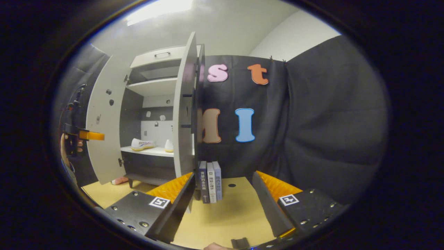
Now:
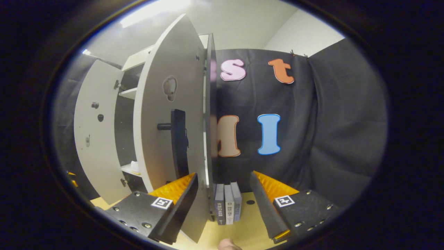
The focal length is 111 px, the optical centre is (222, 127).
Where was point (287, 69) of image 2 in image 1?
[263, 73]
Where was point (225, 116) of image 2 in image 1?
[209, 109]
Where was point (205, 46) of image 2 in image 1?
[198, 54]
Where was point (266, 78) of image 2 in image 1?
[244, 80]
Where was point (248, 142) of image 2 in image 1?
[228, 131]
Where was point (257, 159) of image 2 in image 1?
[235, 145]
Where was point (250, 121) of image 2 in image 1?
[229, 113]
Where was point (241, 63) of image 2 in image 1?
[225, 67]
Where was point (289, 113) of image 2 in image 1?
[262, 108]
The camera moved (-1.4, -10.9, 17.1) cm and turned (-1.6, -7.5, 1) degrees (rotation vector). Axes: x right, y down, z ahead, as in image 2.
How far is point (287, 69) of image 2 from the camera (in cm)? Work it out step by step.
In image 1: (263, 73)
Lens distortion: too large to triangulate
Estimated depth ≈ 66.9 cm
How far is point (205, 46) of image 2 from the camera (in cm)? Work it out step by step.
In image 1: (198, 54)
Lens distortion: too large to triangulate
Estimated depth ≈ 35.0 cm
